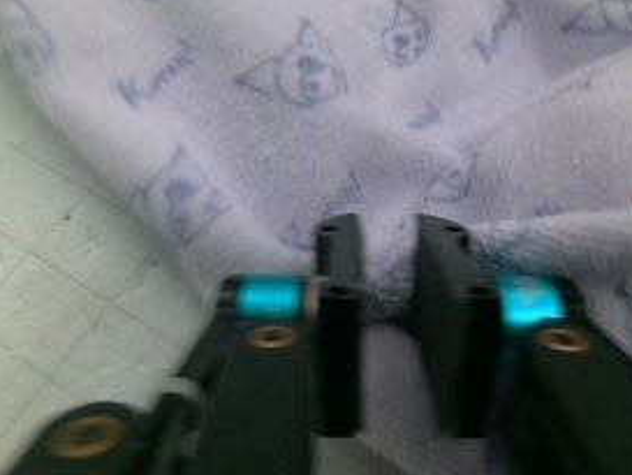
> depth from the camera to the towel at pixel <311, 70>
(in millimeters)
About 124 millimeters.
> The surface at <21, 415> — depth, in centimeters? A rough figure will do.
About 10 centimeters.
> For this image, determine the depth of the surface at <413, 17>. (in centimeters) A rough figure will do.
About 15 centimeters.
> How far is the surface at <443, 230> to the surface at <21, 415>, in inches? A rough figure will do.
About 4 inches.
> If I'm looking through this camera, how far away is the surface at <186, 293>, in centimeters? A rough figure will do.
About 10 centimeters.
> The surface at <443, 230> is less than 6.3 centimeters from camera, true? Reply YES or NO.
NO.
